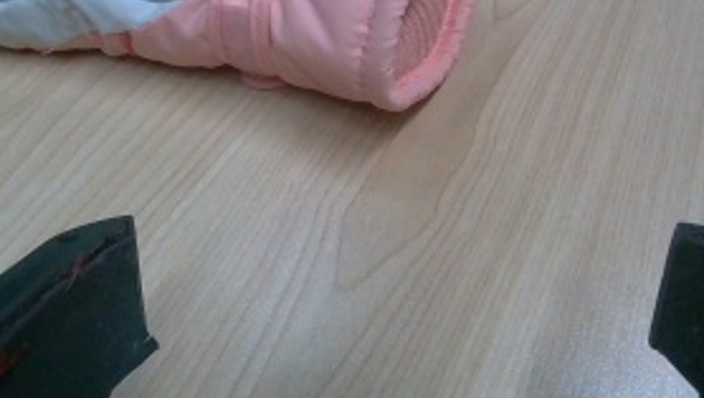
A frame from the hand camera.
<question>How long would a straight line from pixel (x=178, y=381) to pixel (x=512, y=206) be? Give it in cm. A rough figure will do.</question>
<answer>10 cm</answer>
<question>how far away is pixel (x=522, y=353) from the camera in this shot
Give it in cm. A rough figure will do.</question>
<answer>12 cm</answer>
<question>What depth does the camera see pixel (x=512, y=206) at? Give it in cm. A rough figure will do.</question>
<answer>15 cm</answer>
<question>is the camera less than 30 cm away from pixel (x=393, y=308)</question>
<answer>Yes</answer>
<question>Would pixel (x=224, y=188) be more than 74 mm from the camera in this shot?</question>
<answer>Yes</answer>
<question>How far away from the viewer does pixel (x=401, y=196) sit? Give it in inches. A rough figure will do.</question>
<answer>6 in</answer>
